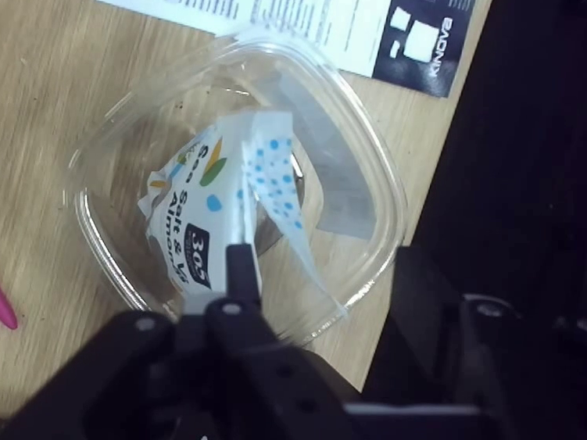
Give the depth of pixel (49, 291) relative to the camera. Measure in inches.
15.3in.

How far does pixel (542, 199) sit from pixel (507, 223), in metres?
0.110m.

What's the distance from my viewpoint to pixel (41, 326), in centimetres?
39.1cm.

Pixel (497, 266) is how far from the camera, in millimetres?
1493mm.

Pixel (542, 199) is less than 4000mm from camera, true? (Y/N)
Y.

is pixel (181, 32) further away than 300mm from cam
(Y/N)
Y.

